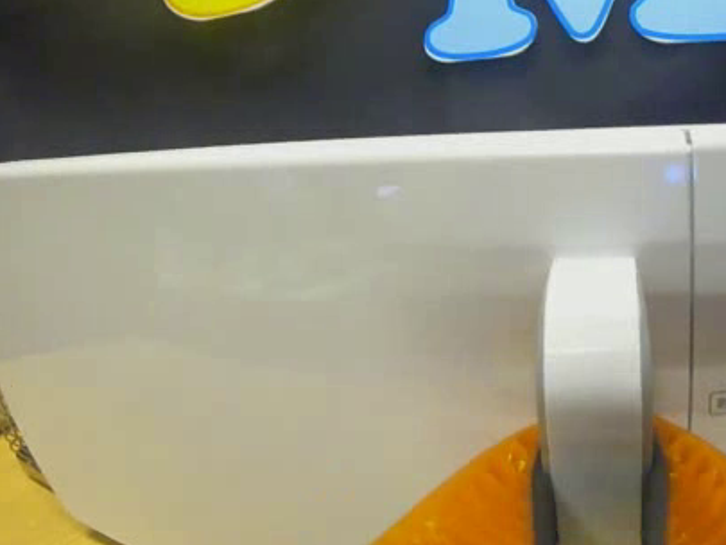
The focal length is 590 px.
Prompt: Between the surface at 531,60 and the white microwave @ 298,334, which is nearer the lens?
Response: The white microwave @ 298,334 is nearer.

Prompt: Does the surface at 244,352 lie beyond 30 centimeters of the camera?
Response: no

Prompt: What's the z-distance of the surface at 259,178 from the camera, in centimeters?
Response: The depth is 15.4 centimeters.

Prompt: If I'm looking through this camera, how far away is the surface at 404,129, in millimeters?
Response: I'd say 545 millimeters.

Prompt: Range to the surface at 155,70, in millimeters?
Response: 668 millimeters or so.

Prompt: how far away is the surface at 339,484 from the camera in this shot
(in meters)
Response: Approximately 0.167 meters.

